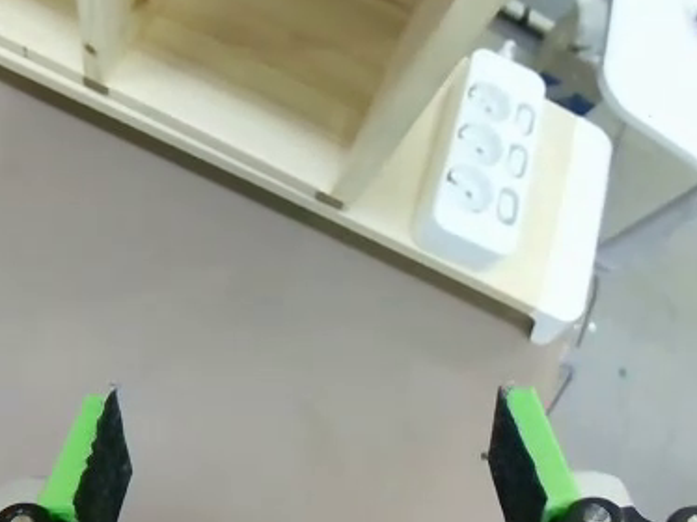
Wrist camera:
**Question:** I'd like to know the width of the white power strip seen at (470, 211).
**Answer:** Close to 8 cm.

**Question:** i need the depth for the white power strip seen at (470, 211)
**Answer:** The camera is 47 cm from the white power strip seen at (470, 211).

